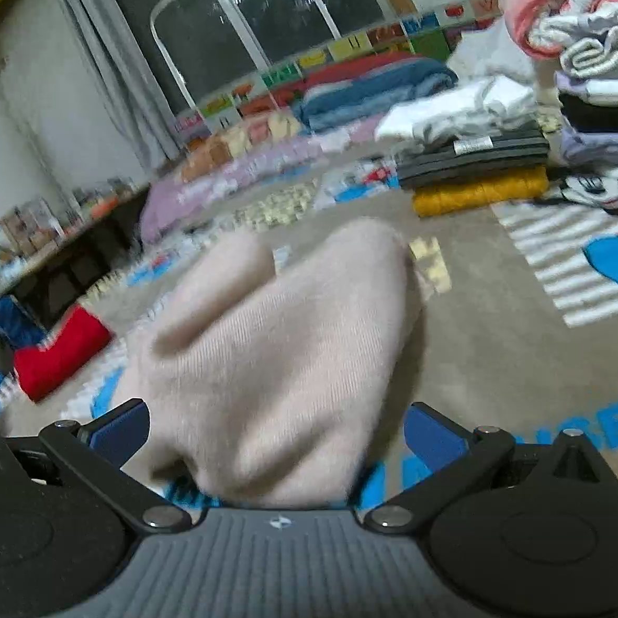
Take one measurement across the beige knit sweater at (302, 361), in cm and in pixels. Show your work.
Physical size ≈ 14.9 cm
Edge pixels: (154, 322), (388, 384)
Apparent size = √((388 − 154)² + (384 − 322)²) = 242 px
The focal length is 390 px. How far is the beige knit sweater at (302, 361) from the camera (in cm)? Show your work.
Depth = focal length × physical size ÷ apparent size = 390 × 14.9 ÷ 242 = 24.0 cm
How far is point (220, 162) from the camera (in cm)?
142.6
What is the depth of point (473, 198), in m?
0.425
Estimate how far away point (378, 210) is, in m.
0.577
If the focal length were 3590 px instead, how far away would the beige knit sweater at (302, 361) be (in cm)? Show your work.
Depth = focal length × physical size ÷ apparent size = 3590 × 14.9 ÷ 242 = 221.0 cm
